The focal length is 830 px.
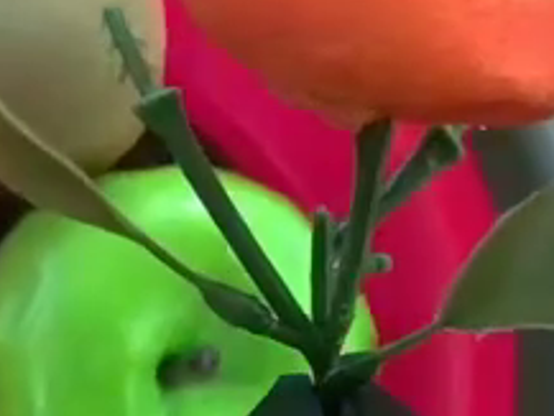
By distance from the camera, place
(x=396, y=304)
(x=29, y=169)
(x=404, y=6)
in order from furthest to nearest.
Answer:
(x=396, y=304), (x=29, y=169), (x=404, y=6)

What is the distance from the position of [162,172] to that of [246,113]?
0.020 meters

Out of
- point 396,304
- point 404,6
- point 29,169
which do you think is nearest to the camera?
point 404,6

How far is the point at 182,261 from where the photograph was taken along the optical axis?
0.419 feet

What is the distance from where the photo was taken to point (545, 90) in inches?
3.14

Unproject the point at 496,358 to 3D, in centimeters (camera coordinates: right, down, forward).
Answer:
(3.8, 2.6, 14.4)

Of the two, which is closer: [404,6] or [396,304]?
[404,6]

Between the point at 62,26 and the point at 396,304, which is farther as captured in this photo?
the point at 396,304

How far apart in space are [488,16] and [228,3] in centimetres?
2.3

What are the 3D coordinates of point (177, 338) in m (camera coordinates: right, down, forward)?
(-0.015, 0.020, 0.126)

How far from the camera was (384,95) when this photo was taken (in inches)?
3.10

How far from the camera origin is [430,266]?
0.511ft

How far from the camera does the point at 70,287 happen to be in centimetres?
12.3

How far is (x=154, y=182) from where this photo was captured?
13.6 centimetres

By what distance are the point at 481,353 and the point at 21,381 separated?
78mm

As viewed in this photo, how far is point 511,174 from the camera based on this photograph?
0.147 metres

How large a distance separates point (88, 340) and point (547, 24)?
78 mm

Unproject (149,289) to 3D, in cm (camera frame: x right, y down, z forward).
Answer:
(-1.9, 1.2, 12.5)

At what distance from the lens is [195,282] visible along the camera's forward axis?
0.394ft

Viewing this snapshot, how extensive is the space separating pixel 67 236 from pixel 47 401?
0.084 ft

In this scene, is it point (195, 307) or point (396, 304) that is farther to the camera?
point (396, 304)

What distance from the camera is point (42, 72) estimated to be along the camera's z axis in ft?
0.397

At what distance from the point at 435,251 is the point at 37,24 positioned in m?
0.081
